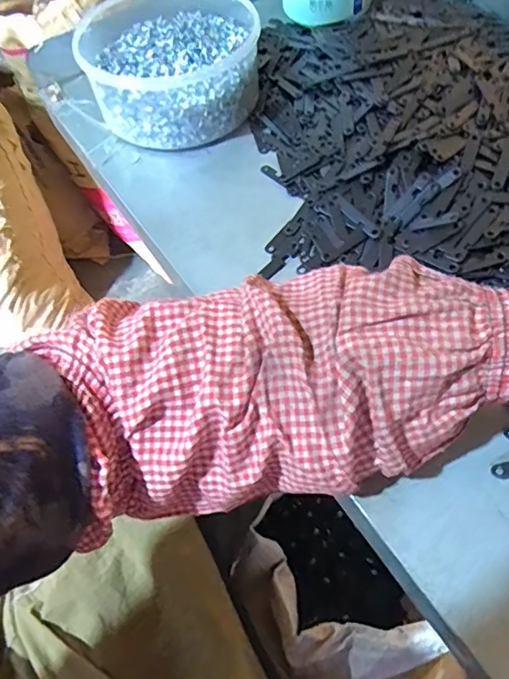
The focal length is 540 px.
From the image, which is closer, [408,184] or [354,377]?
[354,377]

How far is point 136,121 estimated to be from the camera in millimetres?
431

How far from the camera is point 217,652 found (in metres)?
0.436

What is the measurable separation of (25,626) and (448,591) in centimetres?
32.1

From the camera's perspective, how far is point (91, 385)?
263mm

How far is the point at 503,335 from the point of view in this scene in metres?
0.239

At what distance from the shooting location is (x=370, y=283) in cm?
25.1

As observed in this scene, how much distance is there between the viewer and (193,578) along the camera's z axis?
1.462 feet

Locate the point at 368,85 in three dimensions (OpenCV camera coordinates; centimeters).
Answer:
(9.5, -21.3, 44.0)

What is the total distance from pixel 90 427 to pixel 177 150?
0.281 m

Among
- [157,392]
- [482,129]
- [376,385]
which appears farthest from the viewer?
[482,129]

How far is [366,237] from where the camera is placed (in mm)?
367

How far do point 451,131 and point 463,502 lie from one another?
262 mm

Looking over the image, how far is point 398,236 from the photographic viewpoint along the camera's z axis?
0.363 m

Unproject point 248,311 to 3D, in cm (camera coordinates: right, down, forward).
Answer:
(-0.3, -1.4, 26.9)

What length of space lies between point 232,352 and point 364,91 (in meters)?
0.295

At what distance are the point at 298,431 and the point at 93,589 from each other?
0.271 meters

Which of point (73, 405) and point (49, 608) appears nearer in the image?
point (73, 405)

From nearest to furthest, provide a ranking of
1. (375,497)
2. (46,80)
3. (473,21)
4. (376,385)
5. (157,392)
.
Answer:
(376,385), (157,392), (375,497), (473,21), (46,80)

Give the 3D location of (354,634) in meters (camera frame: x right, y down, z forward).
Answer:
(0.091, 0.268, 0.499)

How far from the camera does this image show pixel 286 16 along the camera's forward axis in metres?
0.546

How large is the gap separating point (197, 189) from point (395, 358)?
26.0 cm

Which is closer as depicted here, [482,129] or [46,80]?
[482,129]
